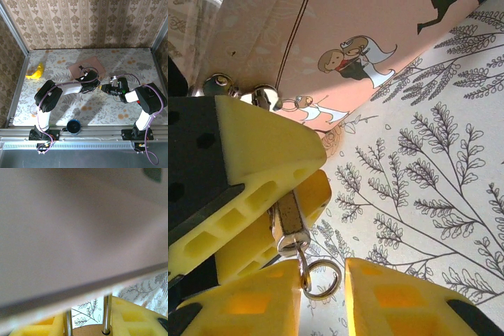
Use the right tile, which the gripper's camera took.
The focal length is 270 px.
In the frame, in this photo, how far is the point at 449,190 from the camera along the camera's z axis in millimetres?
108

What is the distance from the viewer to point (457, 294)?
6.7 centimetres

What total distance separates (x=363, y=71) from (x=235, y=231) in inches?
3.62

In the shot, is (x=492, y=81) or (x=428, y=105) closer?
(x=492, y=81)

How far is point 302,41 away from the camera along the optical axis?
106mm

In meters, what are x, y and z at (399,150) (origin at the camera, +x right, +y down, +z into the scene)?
(0.030, -0.008, 0.131)

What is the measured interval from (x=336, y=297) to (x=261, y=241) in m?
0.064

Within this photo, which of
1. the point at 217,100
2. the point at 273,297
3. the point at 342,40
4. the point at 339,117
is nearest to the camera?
the point at 273,297

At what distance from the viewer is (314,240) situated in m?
0.178

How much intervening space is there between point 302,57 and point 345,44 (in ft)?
0.061

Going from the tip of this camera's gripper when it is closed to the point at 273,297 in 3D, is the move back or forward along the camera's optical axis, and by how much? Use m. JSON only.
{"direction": "back", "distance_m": 0.027}

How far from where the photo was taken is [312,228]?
7.16 inches

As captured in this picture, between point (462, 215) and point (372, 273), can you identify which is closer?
point (372, 273)

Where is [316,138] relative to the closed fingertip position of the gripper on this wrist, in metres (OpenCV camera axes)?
(-0.003, -0.047, 0.009)

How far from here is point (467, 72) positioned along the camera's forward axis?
0.109m

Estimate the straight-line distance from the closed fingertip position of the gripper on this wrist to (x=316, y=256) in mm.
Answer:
83

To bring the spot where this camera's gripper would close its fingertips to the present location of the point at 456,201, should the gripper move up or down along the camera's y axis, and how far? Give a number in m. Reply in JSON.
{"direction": "up", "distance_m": 0.023}

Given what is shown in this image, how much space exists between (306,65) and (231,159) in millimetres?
63

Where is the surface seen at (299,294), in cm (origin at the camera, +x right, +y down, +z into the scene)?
(-1.2, 4.1, 8.7)

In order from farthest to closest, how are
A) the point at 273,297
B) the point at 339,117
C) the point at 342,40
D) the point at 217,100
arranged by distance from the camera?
the point at 339,117
the point at 342,40
the point at 217,100
the point at 273,297

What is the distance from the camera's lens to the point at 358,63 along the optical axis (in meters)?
0.125

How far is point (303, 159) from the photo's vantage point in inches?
3.56

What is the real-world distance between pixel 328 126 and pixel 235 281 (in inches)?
4.68

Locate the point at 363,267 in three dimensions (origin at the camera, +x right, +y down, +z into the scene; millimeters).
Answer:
(8, 30, 83)

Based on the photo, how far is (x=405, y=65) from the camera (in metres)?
0.133

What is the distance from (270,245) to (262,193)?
0.128 feet

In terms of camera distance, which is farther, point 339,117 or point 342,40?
point 339,117
